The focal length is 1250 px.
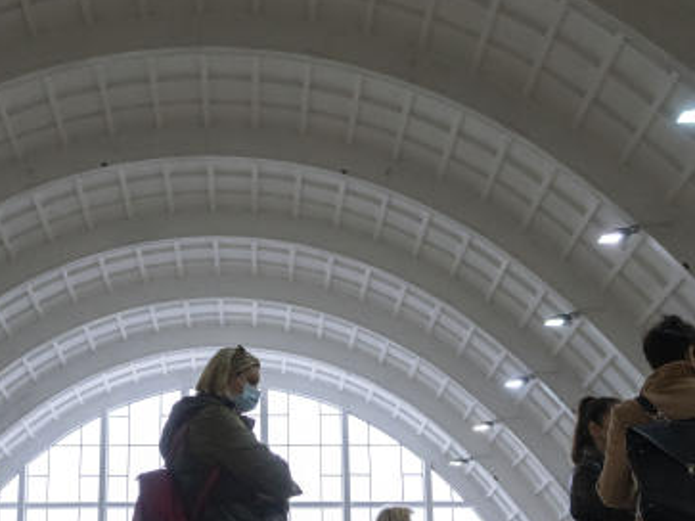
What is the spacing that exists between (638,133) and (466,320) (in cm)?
972

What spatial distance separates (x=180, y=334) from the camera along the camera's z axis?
40724 millimetres

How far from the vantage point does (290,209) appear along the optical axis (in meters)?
33.0

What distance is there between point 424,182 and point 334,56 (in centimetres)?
523

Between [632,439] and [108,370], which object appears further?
[108,370]

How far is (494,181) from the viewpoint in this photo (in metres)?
27.8

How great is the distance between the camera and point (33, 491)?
42.4 m

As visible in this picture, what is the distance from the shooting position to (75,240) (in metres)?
32.0

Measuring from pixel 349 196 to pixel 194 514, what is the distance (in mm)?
25975

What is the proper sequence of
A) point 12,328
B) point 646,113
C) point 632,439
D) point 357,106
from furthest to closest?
point 12,328
point 357,106
point 646,113
point 632,439

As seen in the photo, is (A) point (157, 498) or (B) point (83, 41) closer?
(A) point (157, 498)

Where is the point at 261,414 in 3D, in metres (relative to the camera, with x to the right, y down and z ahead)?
(-2.99, 5.30, 42.81)

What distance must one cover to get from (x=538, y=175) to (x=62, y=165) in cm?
1039

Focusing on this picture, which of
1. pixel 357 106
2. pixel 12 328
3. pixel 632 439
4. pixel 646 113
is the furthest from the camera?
pixel 12 328

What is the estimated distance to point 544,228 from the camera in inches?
1109

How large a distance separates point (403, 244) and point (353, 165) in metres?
4.73

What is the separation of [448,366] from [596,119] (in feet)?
44.0

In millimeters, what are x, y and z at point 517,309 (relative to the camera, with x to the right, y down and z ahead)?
(4216, 1237, 31952)

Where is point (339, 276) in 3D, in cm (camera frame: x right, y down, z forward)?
(-26, 48, 3623)

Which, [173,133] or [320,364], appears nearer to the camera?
[173,133]

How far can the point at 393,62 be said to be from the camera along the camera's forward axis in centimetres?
2432

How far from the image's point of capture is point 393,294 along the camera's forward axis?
118 feet

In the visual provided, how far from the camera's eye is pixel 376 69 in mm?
24218
